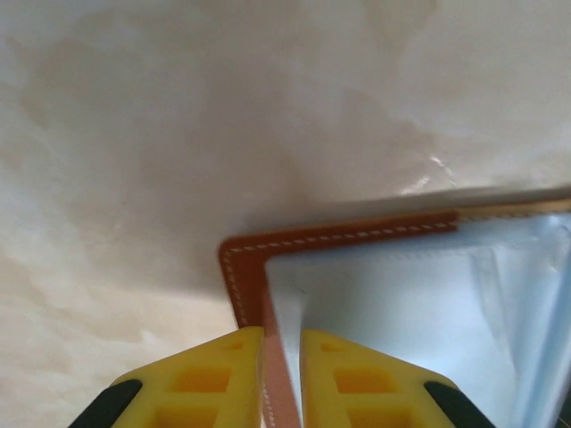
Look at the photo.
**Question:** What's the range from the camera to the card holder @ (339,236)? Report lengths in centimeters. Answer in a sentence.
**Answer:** In camera coordinates, the card holder @ (339,236) has a depth of 8.9 centimeters.

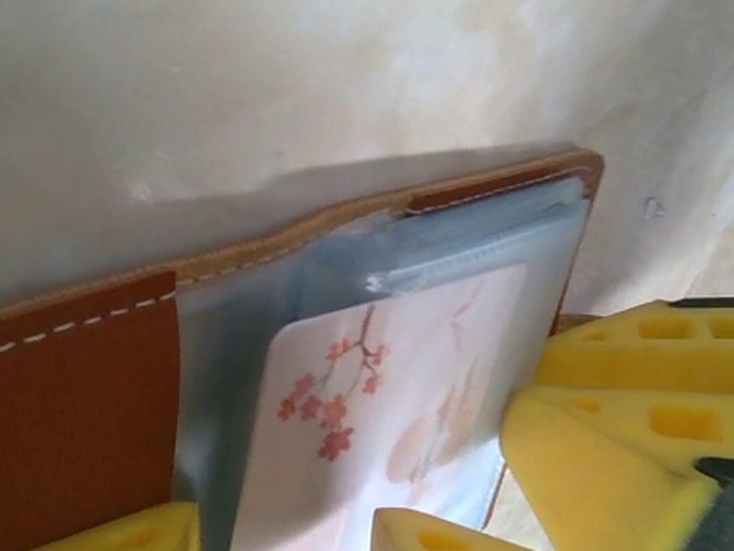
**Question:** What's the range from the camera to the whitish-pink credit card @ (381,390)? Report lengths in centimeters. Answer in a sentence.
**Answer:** In camera coordinates, the whitish-pink credit card @ (381,390) has a depth of 9.7 centimeters.

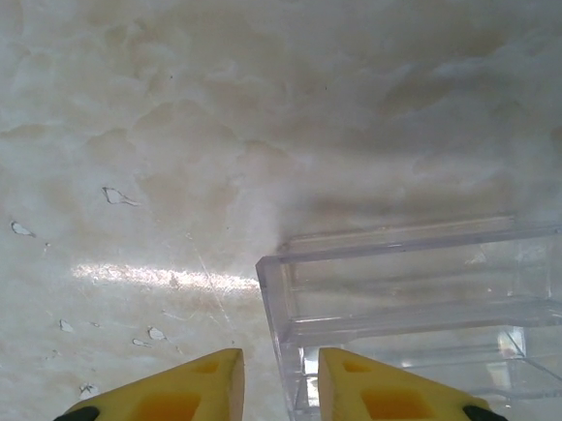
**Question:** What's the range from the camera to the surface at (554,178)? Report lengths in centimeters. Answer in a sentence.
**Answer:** In camera coordinates, the surface at (554,178) has a depth of 15.8 centimeters.

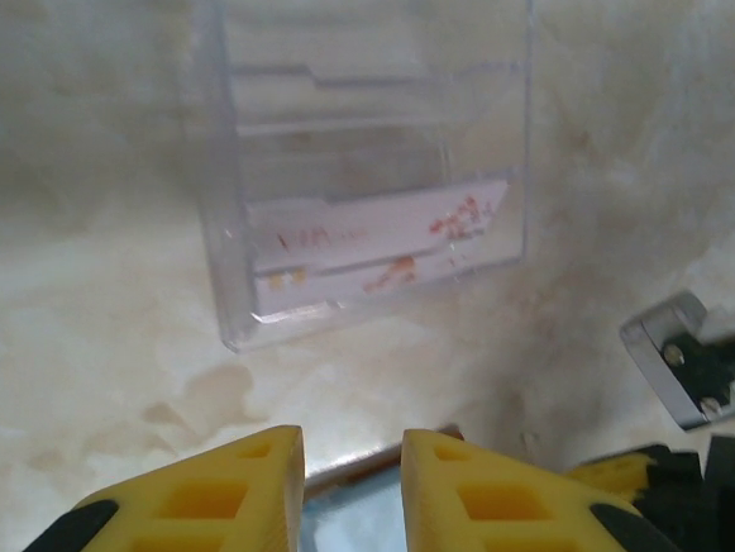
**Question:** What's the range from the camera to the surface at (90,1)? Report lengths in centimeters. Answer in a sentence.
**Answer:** In camera coordinates, the surface at (90,1) has a depth of 15.6 centimeters.

